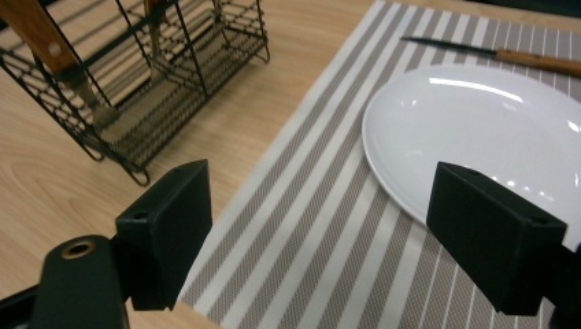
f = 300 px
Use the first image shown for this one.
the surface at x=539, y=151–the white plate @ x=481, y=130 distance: 4.7 cm
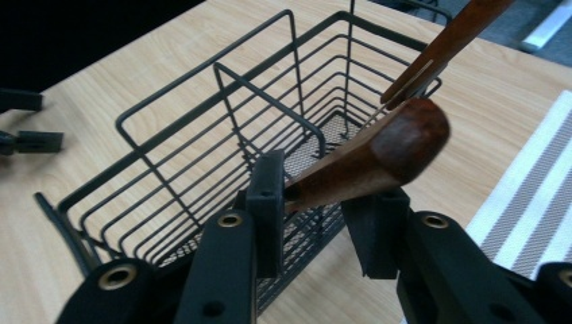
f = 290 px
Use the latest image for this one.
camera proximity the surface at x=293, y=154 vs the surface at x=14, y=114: The surface at x=293, y=154
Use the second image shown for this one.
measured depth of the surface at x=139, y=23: 79.7 cm
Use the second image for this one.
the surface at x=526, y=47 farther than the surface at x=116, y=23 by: 47.5 cm
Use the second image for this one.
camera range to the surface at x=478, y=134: 28.1 cm
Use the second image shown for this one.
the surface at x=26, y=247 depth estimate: 26.8 cm
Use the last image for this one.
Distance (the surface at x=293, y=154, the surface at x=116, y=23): 73.1 cm
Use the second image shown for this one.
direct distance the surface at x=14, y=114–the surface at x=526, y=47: 166.9 cm
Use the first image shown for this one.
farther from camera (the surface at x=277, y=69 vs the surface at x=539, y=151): The surface at x=277, y=69
